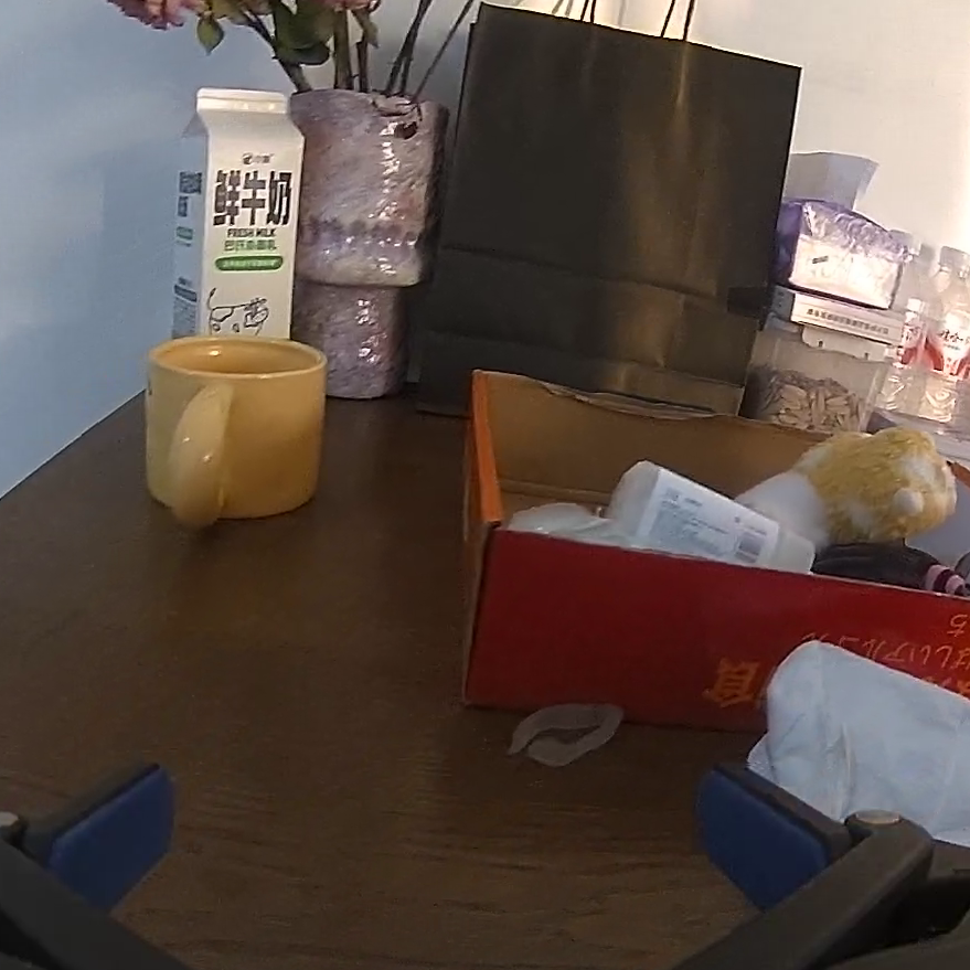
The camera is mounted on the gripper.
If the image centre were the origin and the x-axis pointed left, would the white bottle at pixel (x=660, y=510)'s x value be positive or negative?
negative
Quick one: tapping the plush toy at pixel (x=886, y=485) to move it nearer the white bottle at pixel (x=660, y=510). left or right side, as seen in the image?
right
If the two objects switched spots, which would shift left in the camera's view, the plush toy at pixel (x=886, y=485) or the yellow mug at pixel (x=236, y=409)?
the plush toy
